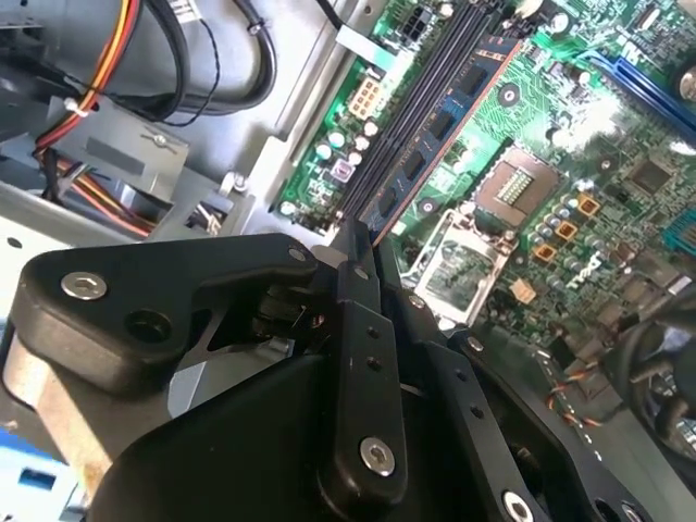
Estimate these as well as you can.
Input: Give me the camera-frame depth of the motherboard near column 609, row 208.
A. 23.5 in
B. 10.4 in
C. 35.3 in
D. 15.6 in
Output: B.
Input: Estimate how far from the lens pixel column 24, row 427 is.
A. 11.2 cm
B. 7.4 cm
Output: B.
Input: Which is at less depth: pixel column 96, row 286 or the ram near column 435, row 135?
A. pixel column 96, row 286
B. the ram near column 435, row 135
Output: A.
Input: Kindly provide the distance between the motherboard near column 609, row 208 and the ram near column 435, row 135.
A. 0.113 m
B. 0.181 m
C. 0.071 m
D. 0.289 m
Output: B.
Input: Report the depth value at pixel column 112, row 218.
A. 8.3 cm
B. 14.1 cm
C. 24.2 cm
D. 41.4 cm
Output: C.
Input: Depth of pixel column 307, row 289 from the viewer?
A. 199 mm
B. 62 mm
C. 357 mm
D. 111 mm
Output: D.
